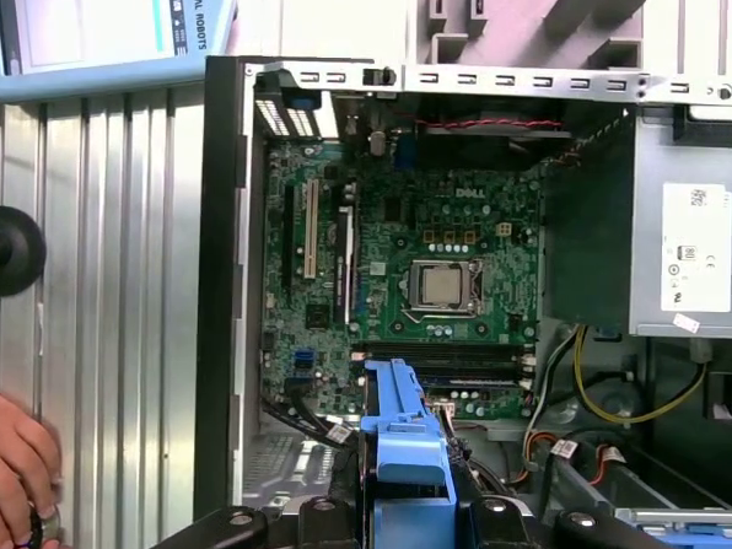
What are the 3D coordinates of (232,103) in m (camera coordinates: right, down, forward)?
(-0.077, -0.098, 0.280)

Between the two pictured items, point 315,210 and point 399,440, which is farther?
point 315,210

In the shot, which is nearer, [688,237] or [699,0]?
[688,237]

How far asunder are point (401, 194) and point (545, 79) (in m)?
0.18

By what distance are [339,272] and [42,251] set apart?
0.29 metres

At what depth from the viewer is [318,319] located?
429mm

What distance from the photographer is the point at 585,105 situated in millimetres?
290

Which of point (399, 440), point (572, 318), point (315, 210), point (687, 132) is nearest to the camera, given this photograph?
point (399, 440)

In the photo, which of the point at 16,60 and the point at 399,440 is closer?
the point at 399,440

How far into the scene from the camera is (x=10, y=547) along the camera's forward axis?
1.303 feet

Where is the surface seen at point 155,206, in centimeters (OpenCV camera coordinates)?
(-19.5, -6.3, 45.2)

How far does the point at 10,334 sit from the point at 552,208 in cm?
51.2

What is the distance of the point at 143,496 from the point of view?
45.1 centimetres

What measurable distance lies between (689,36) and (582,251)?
10.39 inches

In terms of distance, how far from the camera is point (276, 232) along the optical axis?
1.421ft

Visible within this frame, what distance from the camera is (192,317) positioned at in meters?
0.45

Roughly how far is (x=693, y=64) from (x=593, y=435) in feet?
1.17

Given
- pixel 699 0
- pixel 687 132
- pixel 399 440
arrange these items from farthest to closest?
pixel 699 0 → pixel 687 132 → pixel 399 440

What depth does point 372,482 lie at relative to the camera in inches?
5.13

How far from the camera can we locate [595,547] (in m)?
0.10

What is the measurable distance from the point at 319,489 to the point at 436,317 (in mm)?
178

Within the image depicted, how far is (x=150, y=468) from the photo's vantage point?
0.45m

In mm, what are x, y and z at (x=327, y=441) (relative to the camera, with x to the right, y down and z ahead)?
(-30, 130, 375)
